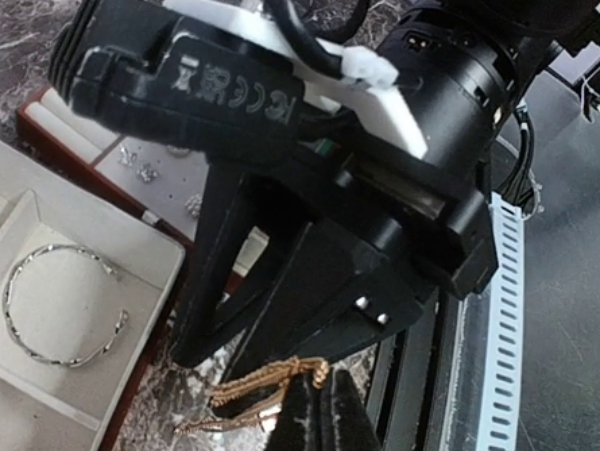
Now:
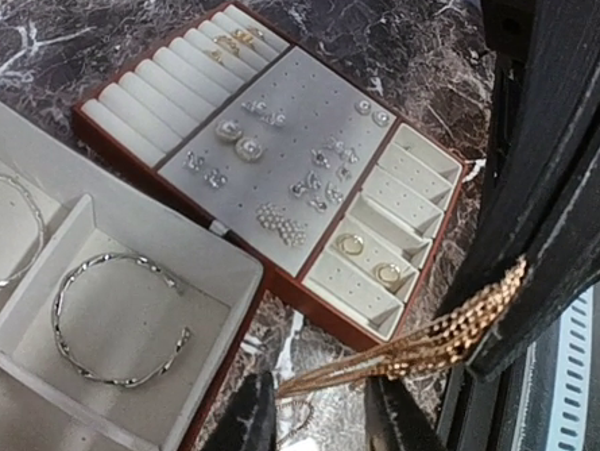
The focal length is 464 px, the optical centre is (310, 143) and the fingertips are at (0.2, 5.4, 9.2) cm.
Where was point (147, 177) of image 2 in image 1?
[85, 173]
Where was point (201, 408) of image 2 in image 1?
[132, 379]
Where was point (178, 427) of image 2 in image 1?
[114, 399]
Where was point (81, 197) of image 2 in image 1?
[25, 194]
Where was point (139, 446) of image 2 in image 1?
[81, 416]
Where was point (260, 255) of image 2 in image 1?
[189, 242]
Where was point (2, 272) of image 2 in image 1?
out of view
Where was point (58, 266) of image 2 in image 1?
[6, 258]
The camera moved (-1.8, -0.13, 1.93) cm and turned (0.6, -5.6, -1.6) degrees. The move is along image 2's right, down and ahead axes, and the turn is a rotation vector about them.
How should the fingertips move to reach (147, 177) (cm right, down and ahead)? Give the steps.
Match in image 1: (85, 173)
Lens distortion: too large to triangulate
Estimated depth ≈ 22.8 cm
Right of the camera ≈ -8.4 cm
Down from the camera ≈ 1.7 cm
From the fingertips = (right, down, depth) - fingertips = (-8.4, 1.7, 22.8) - (0.2, 5.4, 9.2) = (-8.6, -3.7, 13.6) cm
Would the fingertips close on that exact spot? no
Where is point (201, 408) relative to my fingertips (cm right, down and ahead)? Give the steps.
Match in image 1: (132, 379)
Lens distortion: large, but it mostly cancels out here
Corrected for the turn = (132, 379) rotated by (-0.6, 5.6, 1.6) degrees = (175, 373)
Parallax in y = 373 - 408 = -35 px
Pixels from centre = 373 - 143 = 230 px
Depth = (focal length · move down - pixels from centre · move ahead) / parallax = (464 · (-0.13) - 230 · 1.93) / (-35) = (-60.32 - 443.9) / (-35) = -504.22 / (-35) = 14.4 cm
Right of the camera ≈ -3.9 cm
Down from the camera ≈ 9.4 cm
From the fingertips = (right, down, depth) - fingertips = (-3.9, 9.4, 14.4) - (0.2, 5.4, 9.2) = (-4.1, 4.0, 5.2) cm
Would the fingertips close on that exact spot? no
